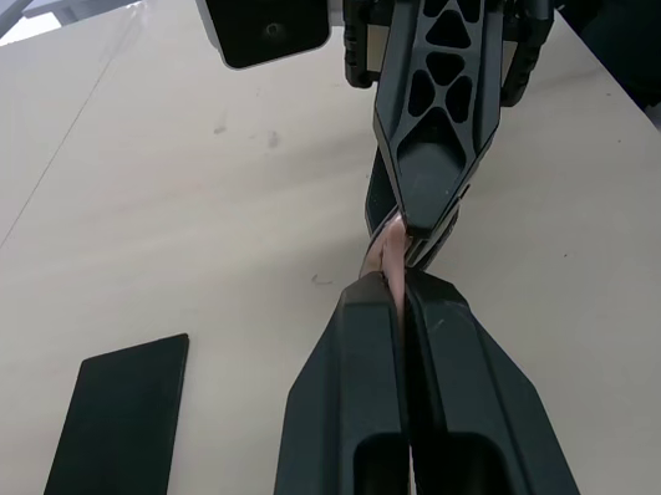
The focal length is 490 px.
How far is point 62,438 away from the pink strap at 389,245? Roughly is fine.
I get 20 centimeters.
How far is point 120,444 away from point 118,363? Roughly is fine.
I get 5 centimeters.
How far is point 34,403 away from point 50,443? Roughly is fine.
I get 3 centimeters.
How far is point 646,124 away from point 573,245? Roughly is fine.
I get 10 centimeters.
